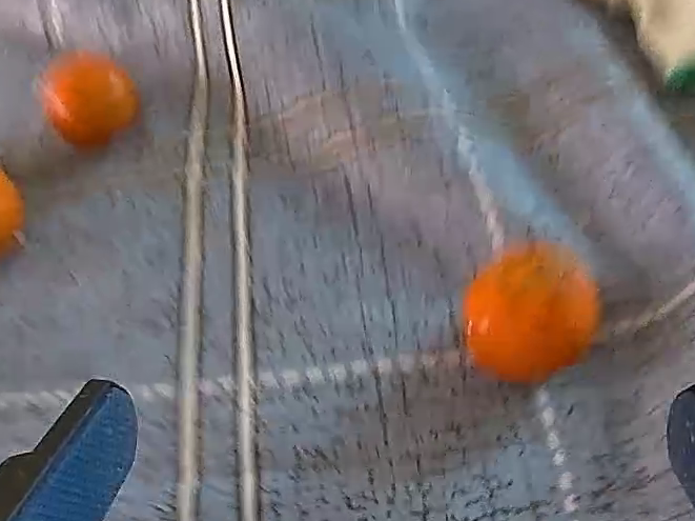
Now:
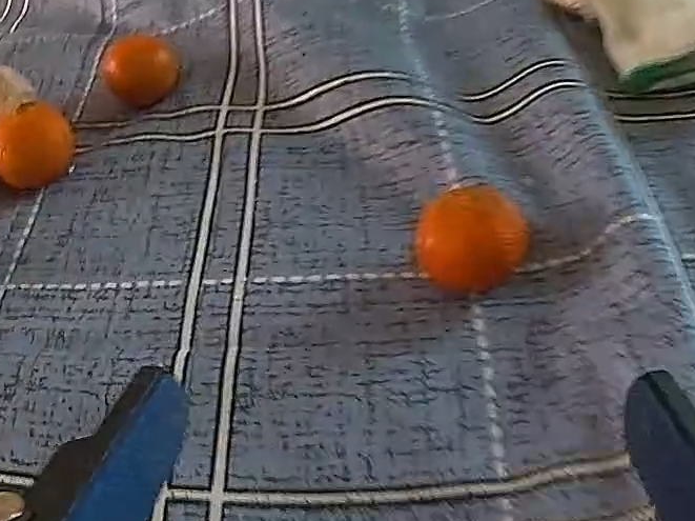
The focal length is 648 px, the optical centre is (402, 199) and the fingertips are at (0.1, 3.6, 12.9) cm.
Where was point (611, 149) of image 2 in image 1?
[676, 175]
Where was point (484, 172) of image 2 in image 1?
[530, 215]
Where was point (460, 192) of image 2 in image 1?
[506, 246]
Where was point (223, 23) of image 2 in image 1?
[185, 32]
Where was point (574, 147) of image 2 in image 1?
[632, 175]
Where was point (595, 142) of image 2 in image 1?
[656, 167]
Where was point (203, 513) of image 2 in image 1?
out of view
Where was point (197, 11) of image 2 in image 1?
[152, 17]
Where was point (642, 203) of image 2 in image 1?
out of view
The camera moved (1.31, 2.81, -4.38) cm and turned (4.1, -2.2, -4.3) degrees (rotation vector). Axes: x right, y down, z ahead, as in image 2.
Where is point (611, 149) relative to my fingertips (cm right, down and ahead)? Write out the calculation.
In image 1: (676, 175)
Lens distortion: too large to triangulate
Estimated depth ~ 20.5 cm
Right of the camera ~ 6.9 cm
Down from the camera ~ -1.6 cm
Offset = (right, down, depth) - fingertips = (6.9, -1.6, 20.5) - (0.1, 3.6, 12.9) = (6.8, -5.2, 7.6) cm
Between the fingers? no
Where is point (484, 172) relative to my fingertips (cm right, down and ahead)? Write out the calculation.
In image 1: (530, 215)
Lens distortion: small
Without the rotation = (530, 215) rotated by (-4.1, 2.2, 4.3) degrees = (553, 272)
Shift in y = 272 - 172 = 100 px
Pixels from centre = 272 - 199 = 73 px
Depth = (focal length * move down - pixels from centre * move ahead) / shift = (648 * 2.81 - 73 * (-4.38)) / 100 = (1820.88 - (-319.74)) / 100 = 2140.62 / 100 = 21.4 cm
Right of the camera = (x - centre x) * depth / focal length = (484 - 402) * 21.4 / 648 = 2.7 cm
Down from the camera = (y - centre y) * depth / focal length = (172 - 199) * 21.4 / 648 = -0.9 cm
Offset = (right, down, depth) - fingertips = (2.7, -0.9, 21.4) - (0.1, 3.6, 12.9) = (2.6, -4.5, 8.5) cm
Between the fingers? no
